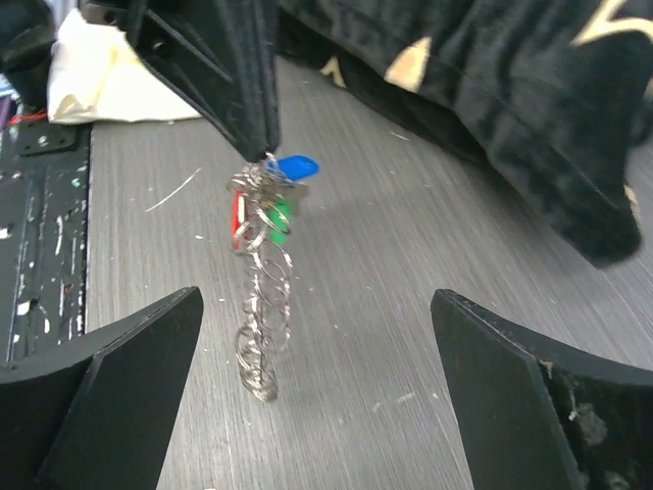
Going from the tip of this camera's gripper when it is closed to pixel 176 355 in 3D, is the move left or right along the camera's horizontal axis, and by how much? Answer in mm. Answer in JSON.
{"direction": "left", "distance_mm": 43}

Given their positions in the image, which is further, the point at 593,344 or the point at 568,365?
the point at 593,344

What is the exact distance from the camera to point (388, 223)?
43.3 centimetres

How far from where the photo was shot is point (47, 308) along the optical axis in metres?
0.381

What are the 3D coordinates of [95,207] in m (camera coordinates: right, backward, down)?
(-0.252, -0.444, -0.047)

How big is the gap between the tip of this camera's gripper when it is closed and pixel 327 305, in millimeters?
236

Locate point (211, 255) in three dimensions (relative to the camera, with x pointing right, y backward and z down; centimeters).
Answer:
(-11.2, -41.1, 0.6)

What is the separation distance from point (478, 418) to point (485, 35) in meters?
0.356

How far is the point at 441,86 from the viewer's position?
399mm

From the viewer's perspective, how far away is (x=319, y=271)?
40.2 centimetres

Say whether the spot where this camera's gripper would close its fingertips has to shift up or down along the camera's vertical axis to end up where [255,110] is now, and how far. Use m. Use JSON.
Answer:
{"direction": "up", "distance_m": 0.081}

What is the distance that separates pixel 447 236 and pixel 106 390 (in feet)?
1.265

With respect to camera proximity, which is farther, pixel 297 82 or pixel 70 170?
pixel 297 82

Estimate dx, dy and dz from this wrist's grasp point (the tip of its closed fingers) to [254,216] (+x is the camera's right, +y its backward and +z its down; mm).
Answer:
(-30, -43, -33)

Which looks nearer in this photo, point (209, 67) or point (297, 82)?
point (209, 67)

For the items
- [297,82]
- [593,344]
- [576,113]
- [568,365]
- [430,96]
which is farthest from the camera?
[297,82]

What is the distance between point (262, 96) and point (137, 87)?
43.4cm

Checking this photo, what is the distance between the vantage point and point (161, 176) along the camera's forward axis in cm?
46.7

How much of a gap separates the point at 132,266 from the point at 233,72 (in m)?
0.290

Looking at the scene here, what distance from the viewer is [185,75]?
0.194 m

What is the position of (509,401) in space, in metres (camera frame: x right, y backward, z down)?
(0.043, -0.090, 0.035)

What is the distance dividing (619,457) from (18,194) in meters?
0.559

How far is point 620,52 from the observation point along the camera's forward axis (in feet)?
0.962

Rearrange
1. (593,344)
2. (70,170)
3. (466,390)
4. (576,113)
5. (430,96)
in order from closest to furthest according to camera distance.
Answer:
(466,390) → (576,113) → (593,344) → (430,96) → (70,170)

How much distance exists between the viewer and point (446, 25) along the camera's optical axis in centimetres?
37.5

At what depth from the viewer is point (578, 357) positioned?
0.270 ft

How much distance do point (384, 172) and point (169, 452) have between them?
0.354 m
